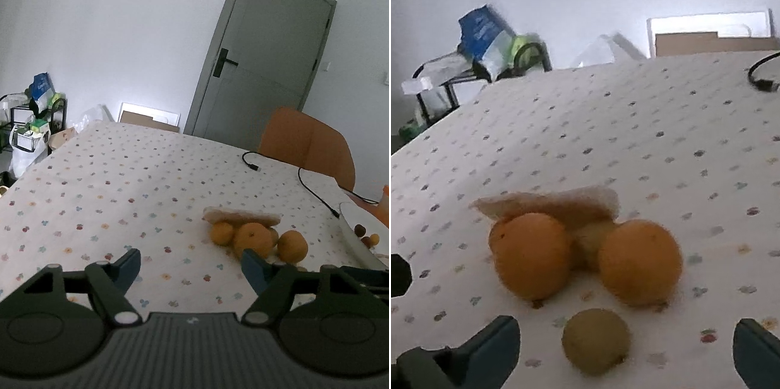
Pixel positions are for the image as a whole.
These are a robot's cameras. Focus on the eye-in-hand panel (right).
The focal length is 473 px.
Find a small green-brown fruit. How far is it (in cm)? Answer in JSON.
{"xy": [596, 339], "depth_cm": 18.1}
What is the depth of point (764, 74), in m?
0.423
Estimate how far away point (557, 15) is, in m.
1.784
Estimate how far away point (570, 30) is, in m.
1.805
